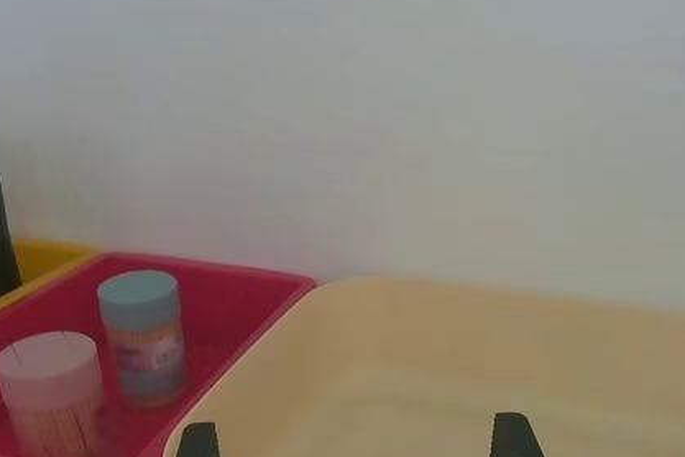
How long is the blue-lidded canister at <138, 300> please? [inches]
It's about 3.4 inches long.
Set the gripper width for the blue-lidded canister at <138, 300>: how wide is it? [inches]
Just about 1.7 inches.
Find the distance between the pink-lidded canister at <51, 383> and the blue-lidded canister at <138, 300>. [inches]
roughly 3.5 inches
